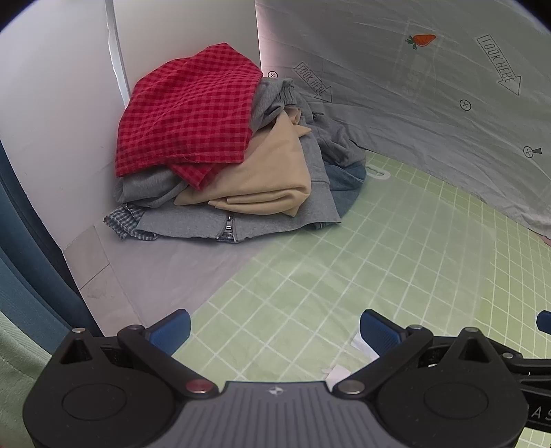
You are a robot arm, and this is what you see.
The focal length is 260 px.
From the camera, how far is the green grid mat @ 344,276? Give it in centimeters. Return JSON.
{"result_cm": 34.6}
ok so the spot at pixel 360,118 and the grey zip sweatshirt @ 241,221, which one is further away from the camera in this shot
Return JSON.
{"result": "spot at pixel 360,118"}
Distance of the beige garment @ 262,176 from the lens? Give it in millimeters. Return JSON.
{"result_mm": 379}
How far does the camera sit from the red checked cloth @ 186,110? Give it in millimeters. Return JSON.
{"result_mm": 360}
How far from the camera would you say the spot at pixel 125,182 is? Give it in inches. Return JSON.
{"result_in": 16.1}
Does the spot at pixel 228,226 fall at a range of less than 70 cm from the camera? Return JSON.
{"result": true}
